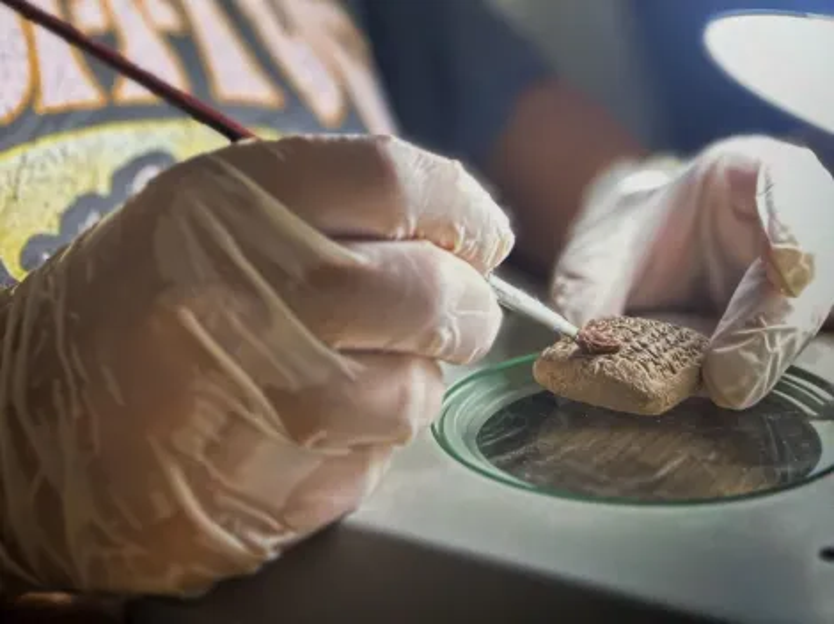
Query: Longest side of the inscribed clay tablet at (627, 369) — how long? Don't use digits.
Result: Forty millimetres
Query: What depth would a depth sensor at the camera report for the inscribed clay tablet at (627, 369)? Don't use digits.
Result: Three hundred eighty-seven millimetres
